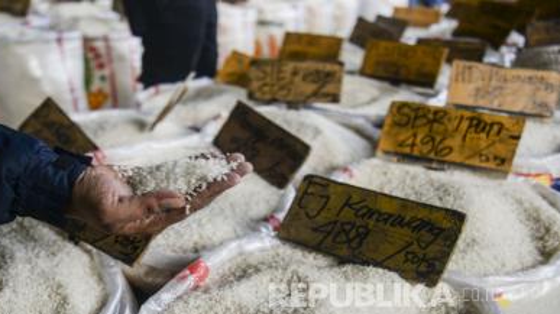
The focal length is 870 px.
Query: Which is closer: the open rice sack at [126, 128], the plastic rice sack at [29, 71]?
Result: open rice sack
Query: Which is closer: the point at [87, 269], the point at [145, 29]?
Result: point at [87, 269]
Query: Which is closer: the point at [77, 198], the point at [306, 233]?
Result: point at [77, 198]
Query: How far off is the open rice sack at [126, 128] from the point at [306, 233]? [metres] No need to be exact. Leave out the unit.
Result: 0.7
Query: Distance, the point at [145, 29] to the plastic rice sack at [29, 71]? [metres] No need to be exact. Leave out the unit.
Result: 0.5
